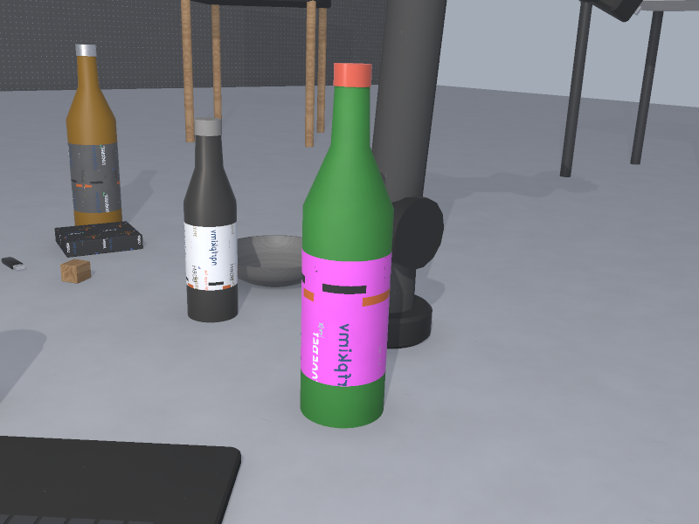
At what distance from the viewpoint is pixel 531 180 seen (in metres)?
1.784

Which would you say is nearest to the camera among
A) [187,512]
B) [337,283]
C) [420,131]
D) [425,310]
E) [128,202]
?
[187,512]

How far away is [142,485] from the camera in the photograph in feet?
1.642

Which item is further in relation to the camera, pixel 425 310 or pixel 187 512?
pixel 425 310

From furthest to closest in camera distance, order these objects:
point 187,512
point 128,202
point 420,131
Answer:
point 128,202 > point 420,131 > point 187,512

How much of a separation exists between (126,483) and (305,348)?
18.0 centimetres

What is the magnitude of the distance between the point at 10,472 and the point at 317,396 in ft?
0.787

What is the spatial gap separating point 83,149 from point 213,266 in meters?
0.446

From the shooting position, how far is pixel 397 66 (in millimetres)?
710

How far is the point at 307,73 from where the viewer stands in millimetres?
2153

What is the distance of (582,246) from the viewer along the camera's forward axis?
3.918 ft

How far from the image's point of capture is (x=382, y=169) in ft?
2.419

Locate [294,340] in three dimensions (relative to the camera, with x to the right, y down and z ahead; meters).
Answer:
(-0.061, 0.087, 0.782)

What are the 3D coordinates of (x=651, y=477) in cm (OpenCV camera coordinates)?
(23.6, 16.8, 55.1)

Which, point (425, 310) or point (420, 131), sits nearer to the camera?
point (420, 131)

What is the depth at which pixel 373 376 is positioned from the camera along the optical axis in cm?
60.3

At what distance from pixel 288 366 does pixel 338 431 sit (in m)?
0.135

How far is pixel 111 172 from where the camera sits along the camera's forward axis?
1142 mm

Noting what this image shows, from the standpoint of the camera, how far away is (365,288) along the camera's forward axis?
572 millimetres

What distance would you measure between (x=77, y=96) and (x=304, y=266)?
70.1 cm

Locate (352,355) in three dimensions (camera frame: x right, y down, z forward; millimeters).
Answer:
(3, 77, 587)

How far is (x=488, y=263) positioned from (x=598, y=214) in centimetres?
46.6

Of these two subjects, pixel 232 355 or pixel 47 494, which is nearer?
pixel 47 494
